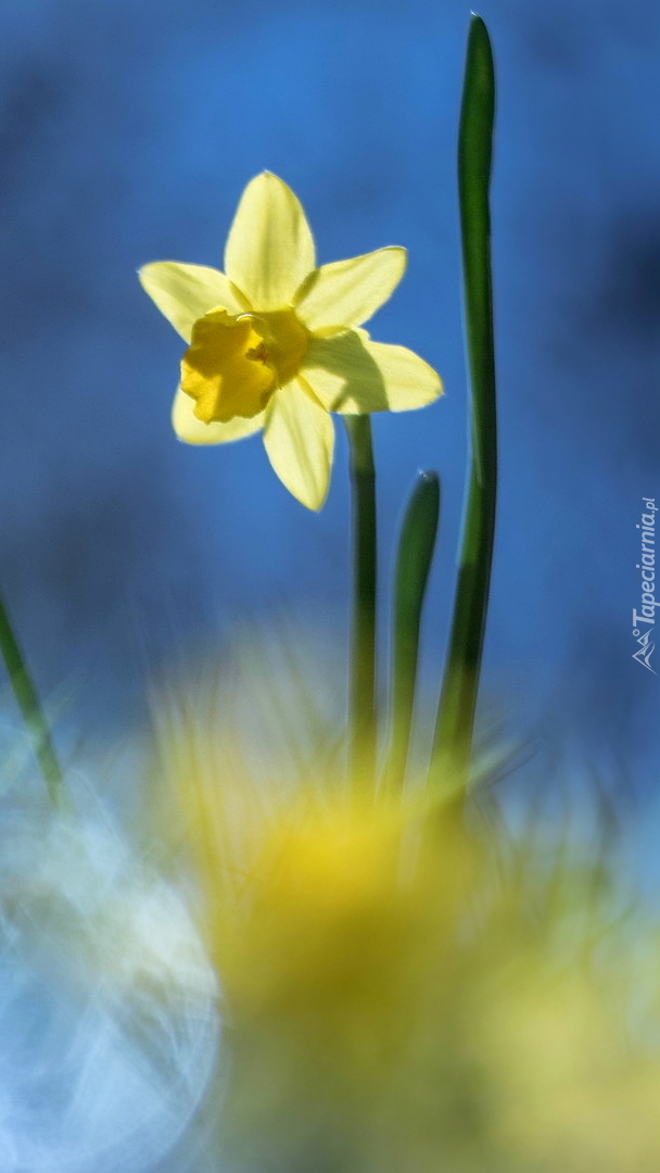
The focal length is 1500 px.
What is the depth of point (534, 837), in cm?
24.8
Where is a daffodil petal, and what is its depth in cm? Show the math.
Location: (268, 244)
Edge pixels: (268, 172), (268, 308)
Apparent size = 308 - 172 = 136 px
Actual size ~ 2.5 cm
Depth = focal length * actual size / apparent size = 1500 * 2.5 / 136 = 27.6 cm
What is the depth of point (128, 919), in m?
0.235
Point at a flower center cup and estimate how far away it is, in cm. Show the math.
Location: (240, 362)
Edge pixels: (190, 395), (299, 322)
Apparent size = sqrt((299 - 190)**2 + (395 - 322)**2) = 131 px
Actual size ~ 2.5 cm
Depth = focal length * actual size / apparent size = 1500 * 2.5 / 131 = 28.6 cm
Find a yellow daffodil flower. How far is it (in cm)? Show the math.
Location: (282, 340)
Edge pixels: (243, 192), (325, 497)
Apparent size = sqrt((325 - 243)**2 + (497 - 192)**2) = 316 px
Actual size ~ 5.9 cm
Depth = focal length * actual size / apparent size = 1500 * 5.9 / 316 = 28.0 cm
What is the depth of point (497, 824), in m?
0.248
